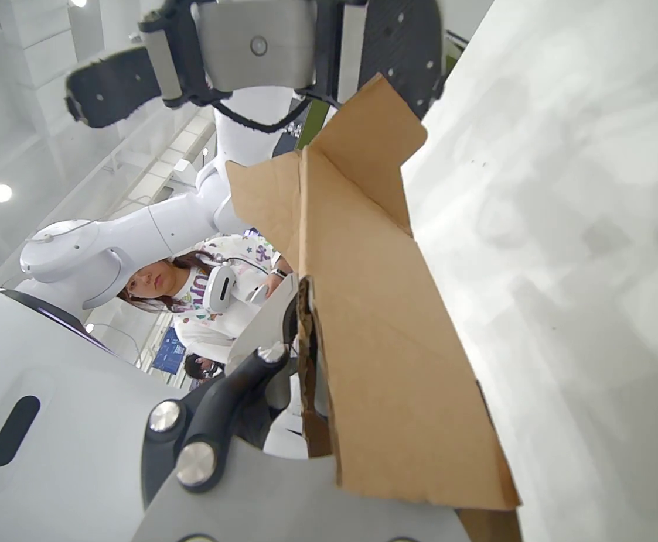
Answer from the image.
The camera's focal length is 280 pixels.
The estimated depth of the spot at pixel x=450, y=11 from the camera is 1.052 m.
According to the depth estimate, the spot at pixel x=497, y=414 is 0.213 m from the camera.
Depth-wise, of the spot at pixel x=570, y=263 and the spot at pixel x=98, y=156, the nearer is the spot at pixel x=570, y=263.
